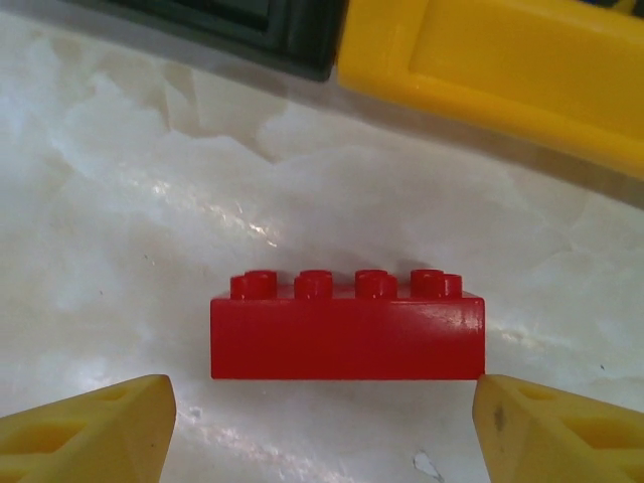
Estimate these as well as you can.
When you look at this picture and think about how far things are from the camera, which would you say is nearer, the spot at pixel column 252, row 186 or the red four-stud lego seen at column 347, row 333? The red four-stud lego seen at column 347, row 333
When you look at this picture and think about how far things are from the camera, which would you say is nearer, the spot at pixel column 107, row 345 or the spot at pixel column 476, row 371? The spot at pixel column 476, row 371
When you look at this picture and think about how far things are from the camera, which would you say is nearer, the spot at pixel column 231, row 93 or the spot at pixel column 260, row 301? The spot at pixel column 260, row 301
From where this photo was taken, how far away is the spot at pixel column 70, row 170? [cm] Around 12.4 cm
depth from camera for the spot at pixel column 37, row 47
[cm] Around 12.4 cm
